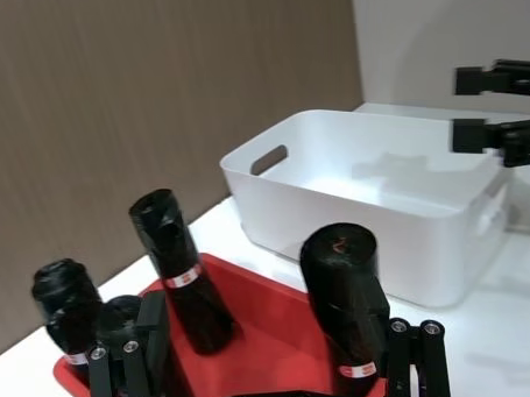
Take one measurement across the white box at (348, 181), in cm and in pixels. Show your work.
True size ≈ 31.3 cm
Edge pixels: (246, 144), (502, 238)
Size in the image = sqrt((502 - 246)^2 + (238 - 144)^2) = 273 px
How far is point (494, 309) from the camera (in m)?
0.427
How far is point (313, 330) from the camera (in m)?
0.389
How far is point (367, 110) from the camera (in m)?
0.926
